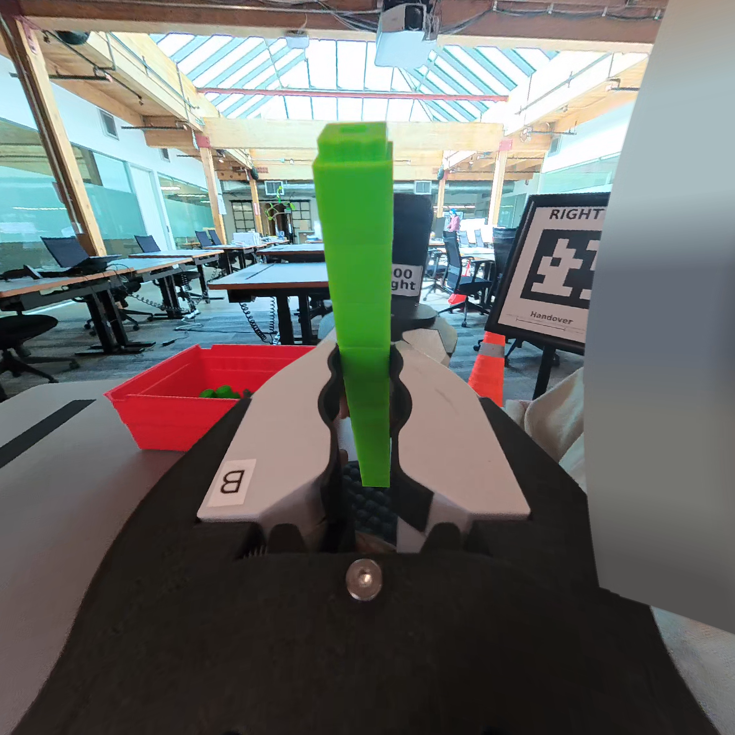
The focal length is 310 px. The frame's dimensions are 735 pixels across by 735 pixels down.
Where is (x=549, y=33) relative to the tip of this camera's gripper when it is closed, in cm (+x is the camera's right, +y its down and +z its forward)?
(195.9, -358.1, 316.7)

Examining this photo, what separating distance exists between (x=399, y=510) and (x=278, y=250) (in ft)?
9.75

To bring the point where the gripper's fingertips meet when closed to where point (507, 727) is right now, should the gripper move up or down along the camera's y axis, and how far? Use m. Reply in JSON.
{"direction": "down", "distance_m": 0.052}

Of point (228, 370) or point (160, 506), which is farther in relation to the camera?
point (228, 370)

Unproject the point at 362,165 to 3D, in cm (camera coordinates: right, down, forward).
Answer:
(-0.1, -5.0, 7.7)

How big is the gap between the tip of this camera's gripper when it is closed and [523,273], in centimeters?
68.3

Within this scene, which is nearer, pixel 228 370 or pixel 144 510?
pixel 144 510

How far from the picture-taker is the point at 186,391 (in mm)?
572

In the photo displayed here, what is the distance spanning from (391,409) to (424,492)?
70mm

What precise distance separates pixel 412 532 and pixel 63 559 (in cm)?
35.5

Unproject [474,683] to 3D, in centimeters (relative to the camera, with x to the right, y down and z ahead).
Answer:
(1.4, 4.0, 4.0)

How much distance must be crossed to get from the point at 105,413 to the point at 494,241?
2742mm

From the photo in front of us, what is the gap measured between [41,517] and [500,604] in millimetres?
530

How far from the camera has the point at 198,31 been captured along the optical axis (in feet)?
10.15

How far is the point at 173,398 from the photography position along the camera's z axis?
1.347ft

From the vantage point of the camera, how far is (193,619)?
0.04m

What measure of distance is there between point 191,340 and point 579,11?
5.31m

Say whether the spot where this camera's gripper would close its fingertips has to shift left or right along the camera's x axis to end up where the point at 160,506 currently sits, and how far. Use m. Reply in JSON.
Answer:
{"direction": "left", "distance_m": 0.043}

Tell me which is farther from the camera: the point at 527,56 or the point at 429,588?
the point at 527,56

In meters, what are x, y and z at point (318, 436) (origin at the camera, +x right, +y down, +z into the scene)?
(-0.013, 0.018, 0.081)

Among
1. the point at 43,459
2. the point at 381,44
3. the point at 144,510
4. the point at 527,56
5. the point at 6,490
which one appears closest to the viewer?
the point at 144,510

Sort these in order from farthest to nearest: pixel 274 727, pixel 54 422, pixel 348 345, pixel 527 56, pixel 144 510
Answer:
pixel 527 56
pixel 54 422
pixel 348 345
pixel 144 510
pixel 274 727

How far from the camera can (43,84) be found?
123.98 inches

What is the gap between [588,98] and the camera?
16.209 feet

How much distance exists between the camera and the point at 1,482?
16.36 inches

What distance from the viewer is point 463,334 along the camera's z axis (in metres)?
3.28

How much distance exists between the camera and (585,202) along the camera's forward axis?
0.62 metres
